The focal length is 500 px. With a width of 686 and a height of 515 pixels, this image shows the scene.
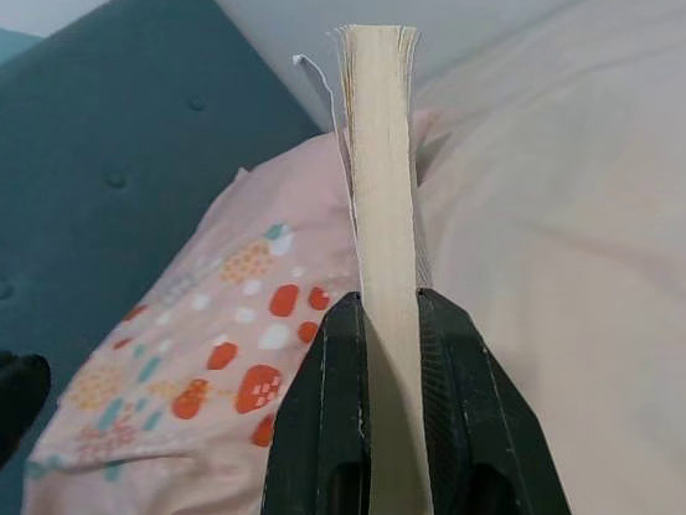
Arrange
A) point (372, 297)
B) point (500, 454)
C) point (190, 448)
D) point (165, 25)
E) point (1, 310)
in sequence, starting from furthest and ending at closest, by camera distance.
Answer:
point (165, 25)
point (1, 310)
point (190, 448)
point (372, 297)
point (500, 454)

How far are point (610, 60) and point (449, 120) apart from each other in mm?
228

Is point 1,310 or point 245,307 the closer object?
point 245,307

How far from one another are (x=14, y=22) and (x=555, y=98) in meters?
0.832

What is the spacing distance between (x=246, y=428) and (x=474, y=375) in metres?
0.348

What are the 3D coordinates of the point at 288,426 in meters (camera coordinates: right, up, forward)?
(-0.008, -0.024, 0.072)

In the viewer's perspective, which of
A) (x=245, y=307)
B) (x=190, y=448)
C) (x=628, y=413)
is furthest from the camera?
(x=245, y=307)

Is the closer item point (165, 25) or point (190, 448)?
point (190, 448)

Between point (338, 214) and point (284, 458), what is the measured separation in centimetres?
48.6

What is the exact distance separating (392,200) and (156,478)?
350mm

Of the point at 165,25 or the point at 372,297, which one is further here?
the point at 165,25

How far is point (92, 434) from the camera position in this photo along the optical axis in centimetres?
42.9

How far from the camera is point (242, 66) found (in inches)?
37.38

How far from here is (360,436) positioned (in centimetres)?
6.8

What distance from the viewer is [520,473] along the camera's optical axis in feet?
0.213

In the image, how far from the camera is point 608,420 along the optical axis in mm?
298

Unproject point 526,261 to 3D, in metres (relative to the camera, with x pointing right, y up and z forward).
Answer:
(0.159, -0.003, 0.435)

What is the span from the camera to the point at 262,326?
0.452m

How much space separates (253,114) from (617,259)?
73.0 cm

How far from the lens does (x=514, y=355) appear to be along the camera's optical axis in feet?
1.229

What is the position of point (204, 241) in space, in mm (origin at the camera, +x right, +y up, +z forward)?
(-168, 20, 603)

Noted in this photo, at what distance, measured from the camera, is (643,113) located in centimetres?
46.7

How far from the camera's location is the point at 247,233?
550 millimetres
